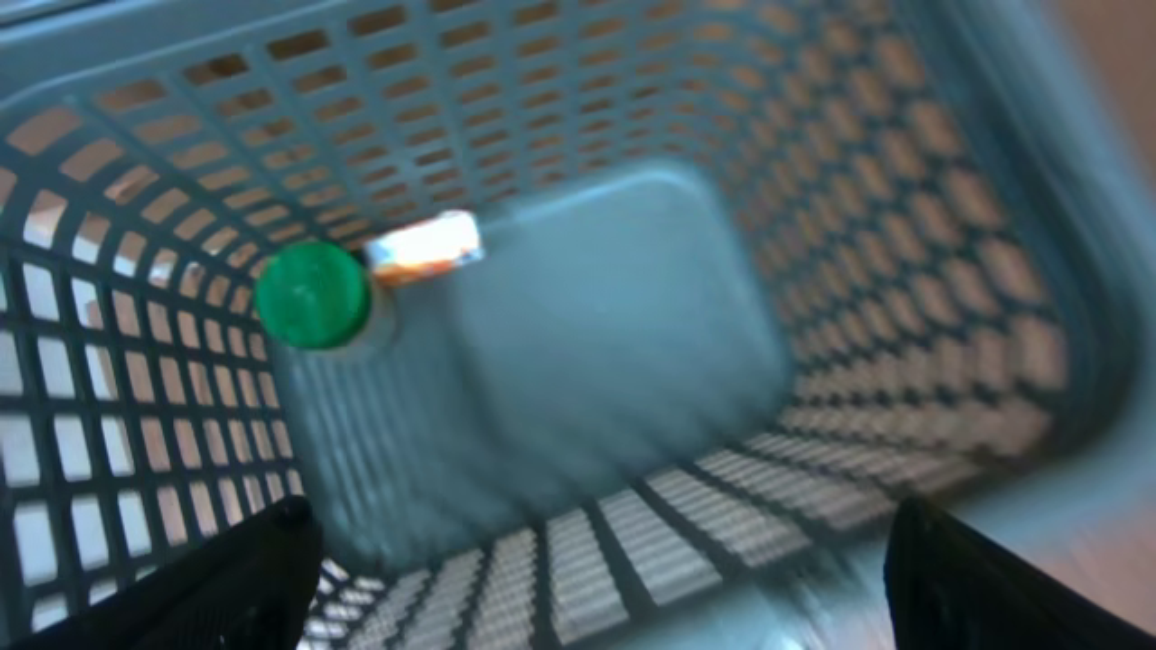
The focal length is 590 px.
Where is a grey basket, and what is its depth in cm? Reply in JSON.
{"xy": [239, 127], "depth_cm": 28.5}
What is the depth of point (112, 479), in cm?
25.1
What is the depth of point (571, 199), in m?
0.459
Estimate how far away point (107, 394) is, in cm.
27.1
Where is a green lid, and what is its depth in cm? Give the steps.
Position in the image: (315, 282)
Opposite edges: (255, 296), (369, 296)
Span in pixels = 369 - 255 = 114 px
Physical span: about 6.7 cm
Distance from the camera = focal length * physical span / span in pixels = 590 * 6.7 / 114 = 34.7 cm
